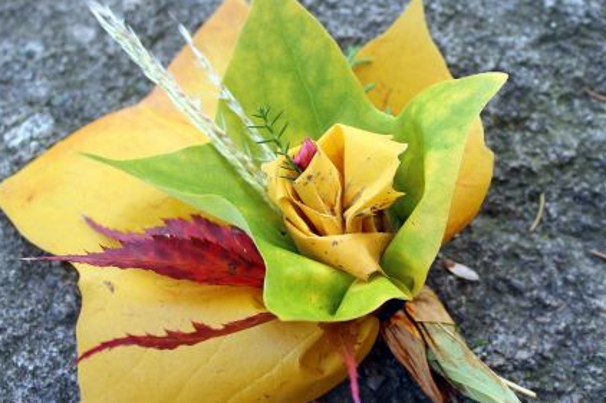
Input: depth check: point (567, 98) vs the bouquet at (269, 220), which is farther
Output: point (567, 98)
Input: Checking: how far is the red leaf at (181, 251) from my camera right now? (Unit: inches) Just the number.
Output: 19.4
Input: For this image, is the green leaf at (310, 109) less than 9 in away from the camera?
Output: No
